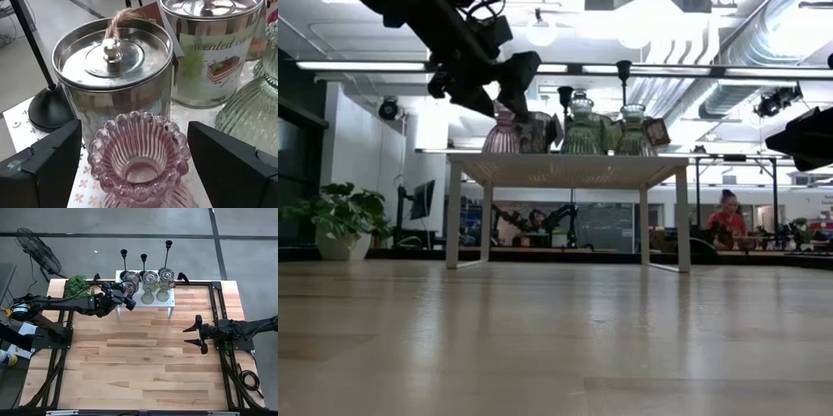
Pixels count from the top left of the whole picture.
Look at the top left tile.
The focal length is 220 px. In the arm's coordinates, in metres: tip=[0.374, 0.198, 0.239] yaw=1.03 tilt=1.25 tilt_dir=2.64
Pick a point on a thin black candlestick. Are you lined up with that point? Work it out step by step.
Thin black candlestick: pixel (50, 109)
Going straight down, the gripper lands at: (136, 134)
Error right in the image: about -0.081 m
Error up in the image: about 0.083 m
Image right, in the arm's axes = (cos(yaw), sin(yaw)) = (cos(1.03), sin(1.03)) = (0.515, 0.857)
Image up, in the arm's axes = (-sin(yaw), cos(yaw)) = (-0.857, 0.515)
Move = error right * image right + error up * image up = -0.081 * (0.515, 0.857) + 0.083 * (-0.857, 0.515) = (-0.113, -0.027) m
Target = tip + move = (0.374, 0.198) + (-0.113, -0.027) = (0.261, 0.171) m
Distance to move = sqrt((-0.113)^2 + (-0.027)^2) = 0.116 m
Lined up (within 0.02 m)? 0.116 >= 0.02, so no
